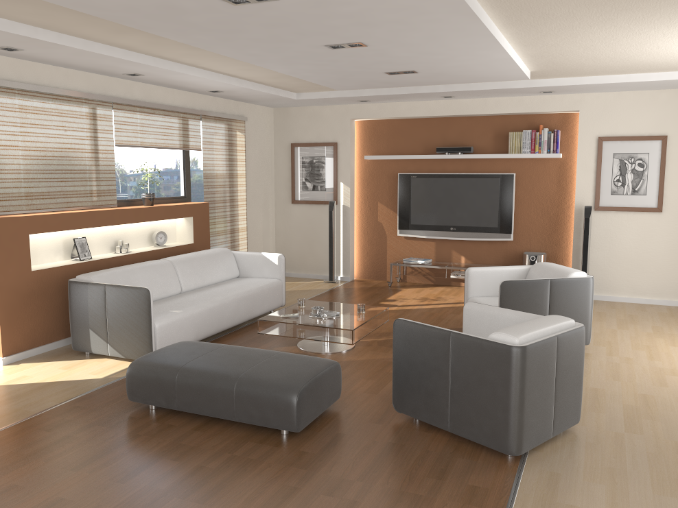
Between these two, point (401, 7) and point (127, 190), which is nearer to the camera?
point (401, 7)

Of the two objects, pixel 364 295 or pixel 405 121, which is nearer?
pixel 364 295

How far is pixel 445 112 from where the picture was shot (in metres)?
7.98

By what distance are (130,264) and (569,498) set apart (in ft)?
15.8

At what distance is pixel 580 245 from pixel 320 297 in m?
3.30

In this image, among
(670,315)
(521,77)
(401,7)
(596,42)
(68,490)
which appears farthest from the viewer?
(670,315)

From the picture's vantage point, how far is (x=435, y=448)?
3.49 meters

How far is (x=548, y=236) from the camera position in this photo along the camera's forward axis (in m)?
7.89

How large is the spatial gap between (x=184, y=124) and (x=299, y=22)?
359cm

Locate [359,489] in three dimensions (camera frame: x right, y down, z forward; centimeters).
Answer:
(10, 118, 303)

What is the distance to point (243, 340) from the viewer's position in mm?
5729

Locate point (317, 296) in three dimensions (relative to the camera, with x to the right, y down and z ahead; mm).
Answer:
(-275, 541, 7746)

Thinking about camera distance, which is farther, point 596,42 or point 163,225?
point 163,225

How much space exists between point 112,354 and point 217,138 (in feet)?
11.6

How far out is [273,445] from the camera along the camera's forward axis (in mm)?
3530

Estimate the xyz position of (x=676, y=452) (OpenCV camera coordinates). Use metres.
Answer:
(1.90, 1.12, 3.42)

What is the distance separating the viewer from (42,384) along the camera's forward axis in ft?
14.9

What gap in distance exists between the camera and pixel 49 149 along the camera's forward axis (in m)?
5.41

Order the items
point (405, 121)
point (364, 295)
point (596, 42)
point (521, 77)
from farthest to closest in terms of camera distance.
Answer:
point (405, 121) > point (364, 295) > point (521, 77) > point (596, 42)

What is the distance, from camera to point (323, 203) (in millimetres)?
8819

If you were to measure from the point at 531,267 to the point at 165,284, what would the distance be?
11.6 ft

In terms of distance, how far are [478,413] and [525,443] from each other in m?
0.28

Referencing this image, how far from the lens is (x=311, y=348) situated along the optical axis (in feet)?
17.8
